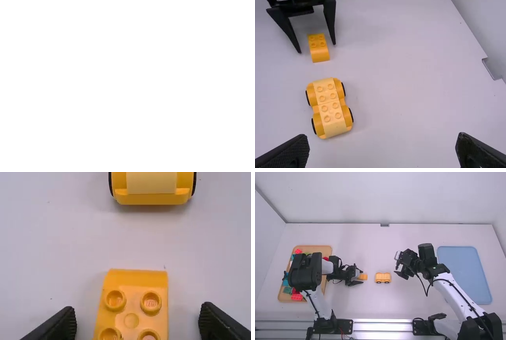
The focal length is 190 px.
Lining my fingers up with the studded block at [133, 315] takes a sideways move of 2 millimetres to the left.
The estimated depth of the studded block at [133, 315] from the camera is 84 millimetres.
